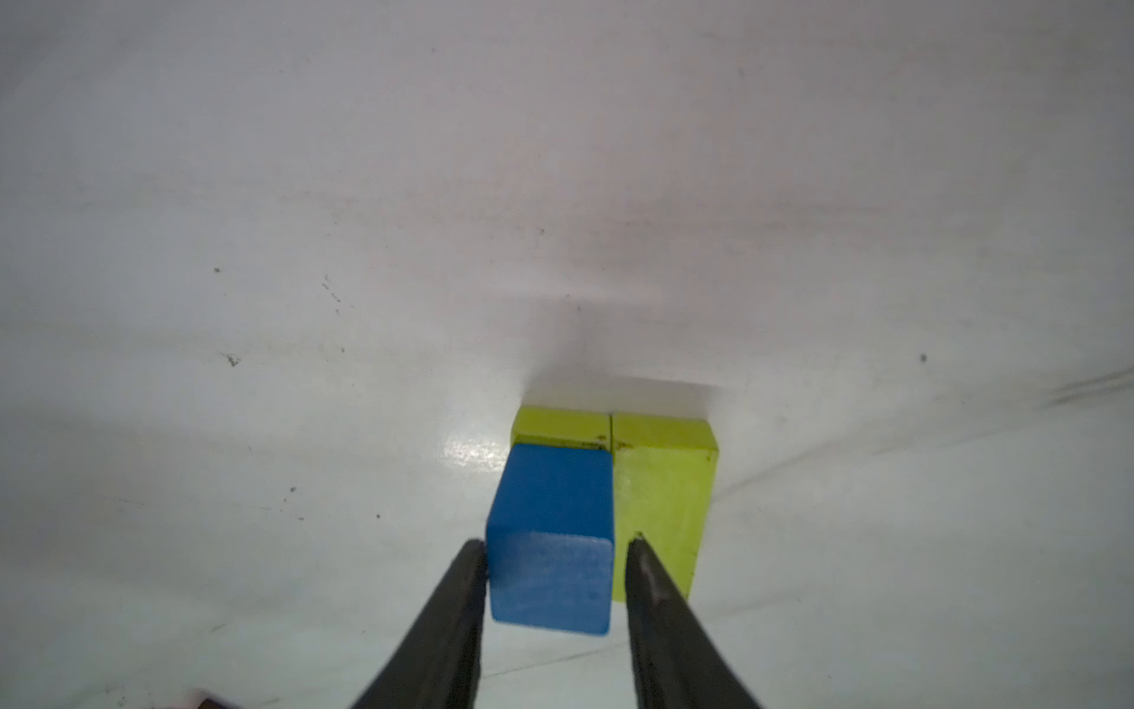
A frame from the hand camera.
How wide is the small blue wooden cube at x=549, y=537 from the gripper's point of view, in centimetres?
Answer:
~2.8 centimetres.
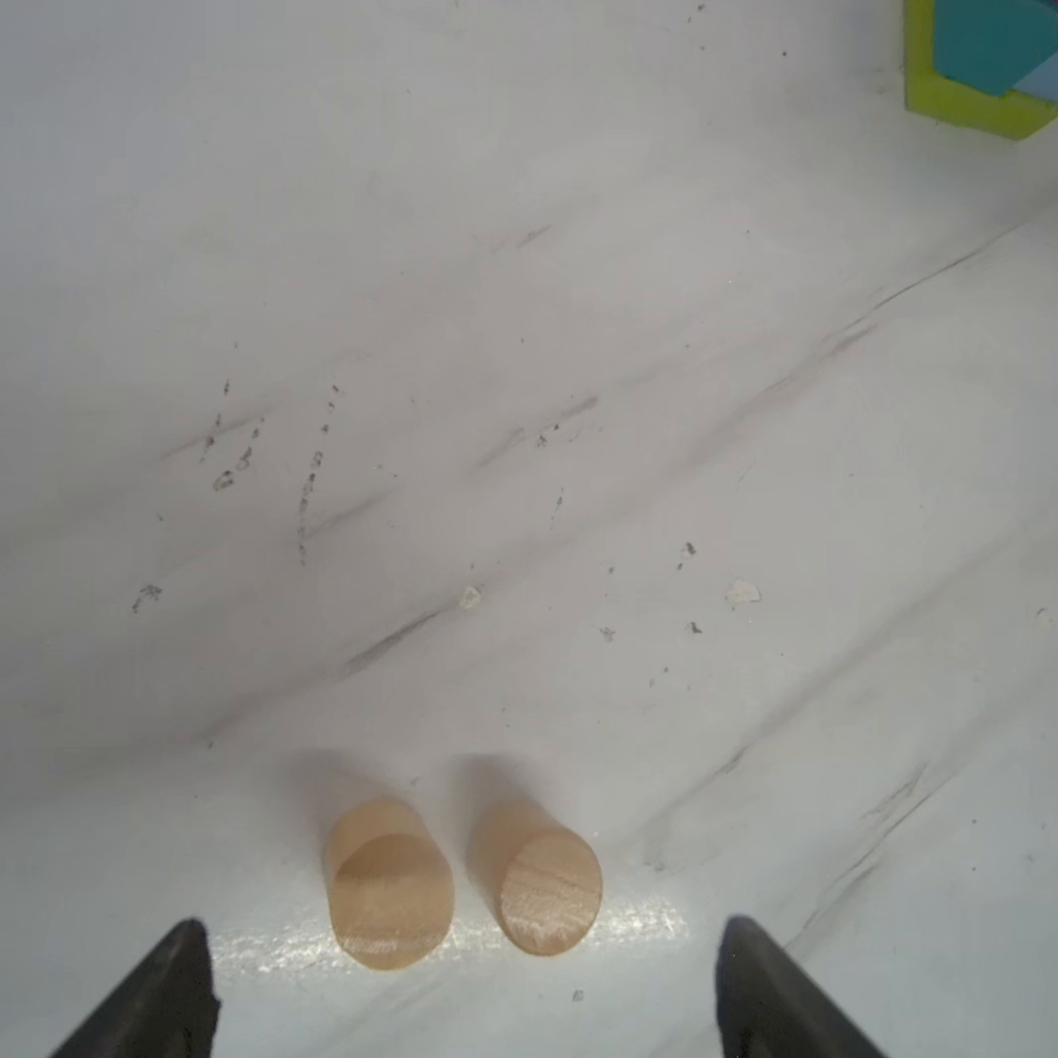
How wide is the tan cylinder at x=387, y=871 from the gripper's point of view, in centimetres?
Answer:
~2.9 centimetres.
